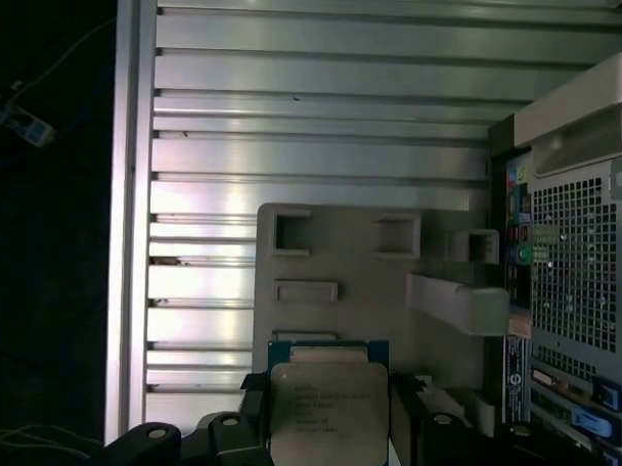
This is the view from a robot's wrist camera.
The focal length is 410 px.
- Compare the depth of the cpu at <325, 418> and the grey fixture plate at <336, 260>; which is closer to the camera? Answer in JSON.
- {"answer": "cpu"}
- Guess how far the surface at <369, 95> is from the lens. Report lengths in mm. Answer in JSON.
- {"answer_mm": 390}
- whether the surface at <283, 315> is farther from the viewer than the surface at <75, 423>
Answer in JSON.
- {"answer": false}
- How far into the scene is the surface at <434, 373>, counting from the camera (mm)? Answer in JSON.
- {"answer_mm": 379}
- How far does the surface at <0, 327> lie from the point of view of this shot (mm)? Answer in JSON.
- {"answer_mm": 1137}
